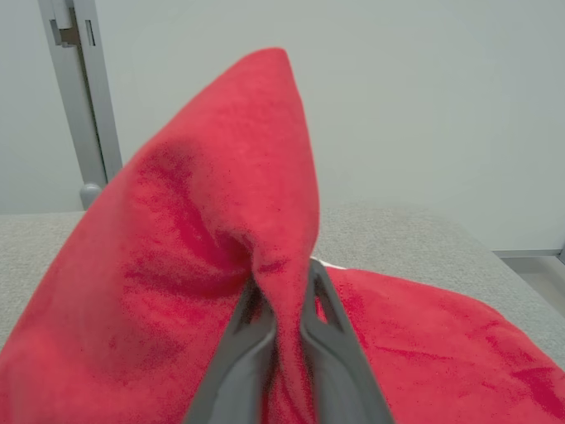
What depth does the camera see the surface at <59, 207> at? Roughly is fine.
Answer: Looks like 29 inches.
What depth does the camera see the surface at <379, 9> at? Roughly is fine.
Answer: Looks like 26 inches.
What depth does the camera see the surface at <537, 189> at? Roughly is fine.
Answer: Looks like 35 inches.
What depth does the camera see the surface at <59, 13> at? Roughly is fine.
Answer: Looks like 24 inches.
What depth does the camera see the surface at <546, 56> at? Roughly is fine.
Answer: Looks like 29 inches.
